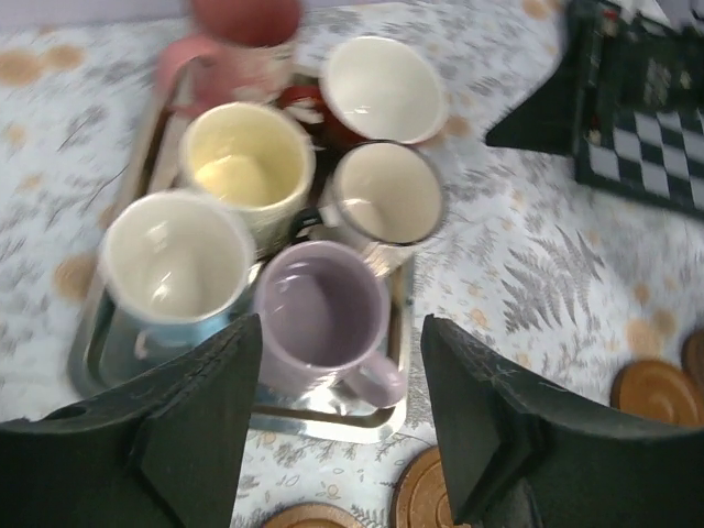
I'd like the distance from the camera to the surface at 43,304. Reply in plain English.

As far as I can tell, the surface at 43,304 is 34.5 cm from the camera.

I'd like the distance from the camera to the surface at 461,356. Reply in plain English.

As far as I can tell, the surface at 461,356 is 10.6 cm from the camera.

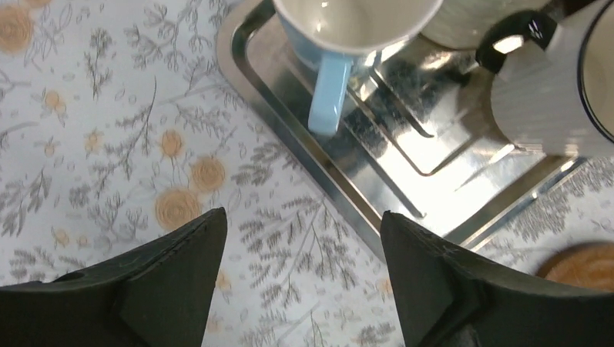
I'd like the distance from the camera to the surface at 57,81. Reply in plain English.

As far as I can tell, the surface at 57,81 is 27.3 cm from the camera.

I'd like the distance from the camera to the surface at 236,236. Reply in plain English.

As far as I can tell, the surface at 236,236 is 27.4 cm from the camera.

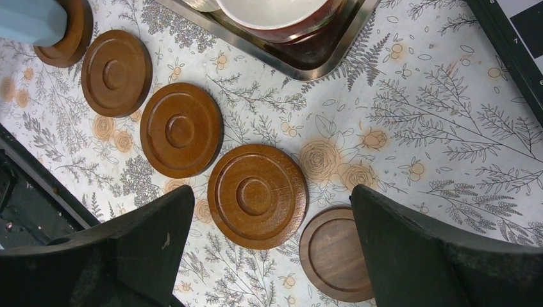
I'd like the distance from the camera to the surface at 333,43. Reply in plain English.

As far as I can tell, the surface at 333,43 is 26.5 cm from the camera.

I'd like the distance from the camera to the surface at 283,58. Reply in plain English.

As far as I can tell, the surface at 283,58 is 28.1 cm from the camera.

